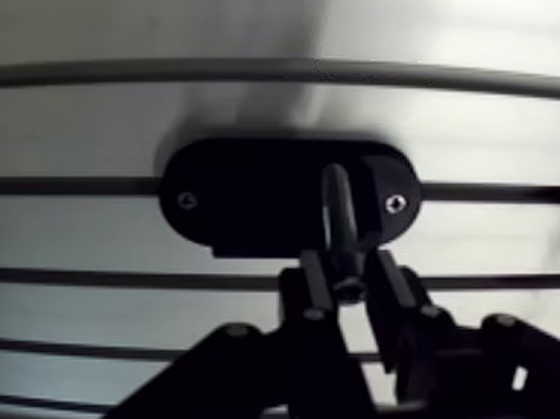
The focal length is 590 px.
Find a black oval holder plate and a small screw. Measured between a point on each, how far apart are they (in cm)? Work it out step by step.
Black oval holder plate: at (240, 182), depth: about 21.6 cm
Small screw: at (396, 202), depth: about 22.7 cm
Difference in the image plane: about 6.3 cm
Depth difference = 22.7 - 21.6 = 1.1 cm
Distance = sqrt(difference in the image plane^2 + depth difference^2) = sqrt(6.3^2 + 1.1^2) = 6.4 cm
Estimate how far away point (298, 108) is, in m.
0.21
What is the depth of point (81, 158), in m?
0.23
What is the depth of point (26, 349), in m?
0.30
